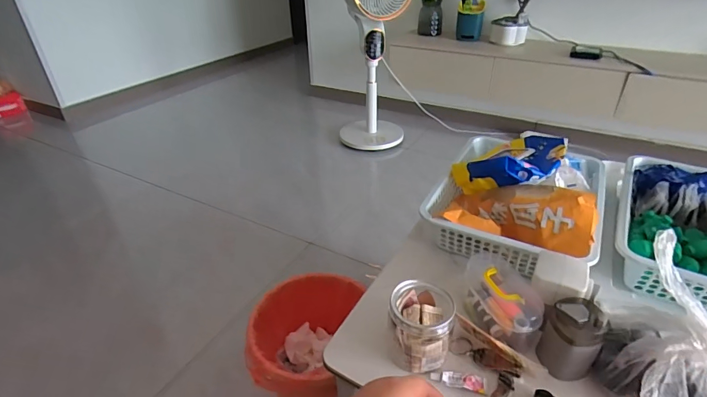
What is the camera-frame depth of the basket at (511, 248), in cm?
68.2
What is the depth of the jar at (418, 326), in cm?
48.6
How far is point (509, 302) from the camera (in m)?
0.490
